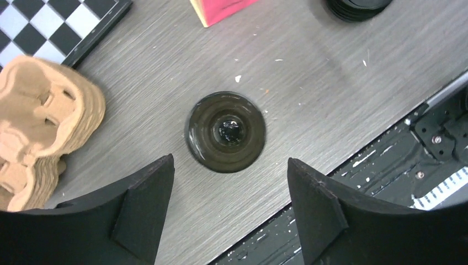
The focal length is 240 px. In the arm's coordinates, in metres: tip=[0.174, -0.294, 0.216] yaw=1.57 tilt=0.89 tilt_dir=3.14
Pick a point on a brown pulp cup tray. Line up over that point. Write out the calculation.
Brown pulp cup tray: at (52, 103)
Where the gripper would land: (230, 151)
Offset right in the picture ≈ -0.237 m
Offset up in the picture ≈ 0.061 m
Picture right, in the arm's axes = (cos(yaw), sin(yaw)) = (cos(1.57), sin(1.57)) = (0.001, 1.000)
Picture up, in the arm's axes = (-sin(yaw), cos(yaw)) = (-1.000, 0.001)
Move = offset right × picture right + offset up × picture up = -0.237 × (0.001, 1.000) + 0.061 × (-1.000, 0.001) = (-0.061, -0.237) m
New position = tip + move = (0.174, -0.294) + (-0.061, -0.237) = (0.113, -0.531) m
Length of the move = √((-0.061)² + (-0.237)²) = 0.245 m
Lined up already (within 0.02 m)? 0.245 ≥ 0.02, so no
